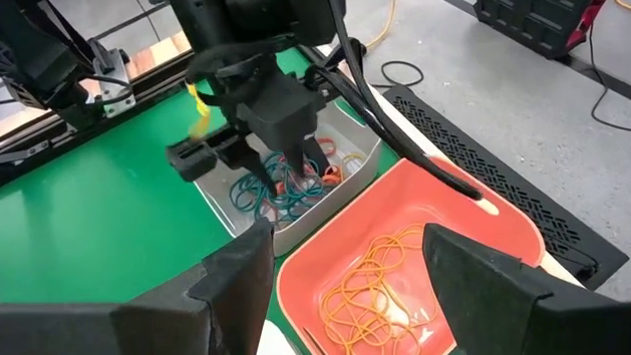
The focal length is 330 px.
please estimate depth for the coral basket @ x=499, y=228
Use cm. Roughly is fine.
30
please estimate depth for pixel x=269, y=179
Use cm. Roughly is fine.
35
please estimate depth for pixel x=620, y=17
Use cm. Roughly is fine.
158
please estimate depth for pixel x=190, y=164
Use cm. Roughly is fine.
28
